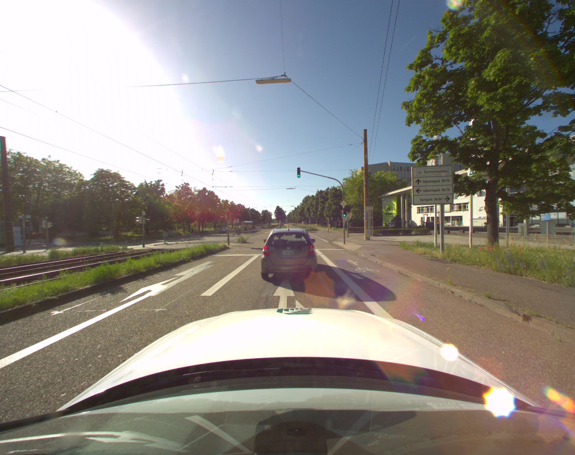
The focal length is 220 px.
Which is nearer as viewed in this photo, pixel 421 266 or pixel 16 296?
pixel 16 296

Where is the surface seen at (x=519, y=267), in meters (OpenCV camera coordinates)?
(6.61, 1.17, 6.24)

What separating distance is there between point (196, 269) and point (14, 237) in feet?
90.6

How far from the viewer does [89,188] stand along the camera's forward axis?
36487 millimetres

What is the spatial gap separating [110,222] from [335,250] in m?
40.4

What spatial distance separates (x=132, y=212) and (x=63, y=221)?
1266 cm

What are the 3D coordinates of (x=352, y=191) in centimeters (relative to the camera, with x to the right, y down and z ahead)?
(1676, -947, 5916)

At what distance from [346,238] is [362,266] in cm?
1733

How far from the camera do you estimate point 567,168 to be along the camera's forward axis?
8313 mm

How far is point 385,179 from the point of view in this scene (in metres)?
51.5

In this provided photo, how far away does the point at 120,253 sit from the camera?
14898 millimetres

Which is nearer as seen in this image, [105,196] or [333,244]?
[333,244]

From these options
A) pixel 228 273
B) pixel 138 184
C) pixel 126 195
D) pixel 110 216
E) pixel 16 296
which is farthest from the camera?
pixel 138 184

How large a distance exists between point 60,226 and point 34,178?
9382 millimetres

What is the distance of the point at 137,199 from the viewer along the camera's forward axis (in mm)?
44026

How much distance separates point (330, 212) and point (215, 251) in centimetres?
4507

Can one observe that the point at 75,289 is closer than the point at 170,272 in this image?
Yes

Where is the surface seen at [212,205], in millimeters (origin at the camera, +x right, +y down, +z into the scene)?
(-24814, -6361, 67714)

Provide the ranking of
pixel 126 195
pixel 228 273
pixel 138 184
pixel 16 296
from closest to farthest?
pixel 16 296 → pixel 228 273 → pixel 126 195 → pixel 138 184

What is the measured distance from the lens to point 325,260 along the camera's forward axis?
9847mm

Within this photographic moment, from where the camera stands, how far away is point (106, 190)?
36.9 metres

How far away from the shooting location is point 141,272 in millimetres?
7057

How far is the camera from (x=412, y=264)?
8030 millimetres
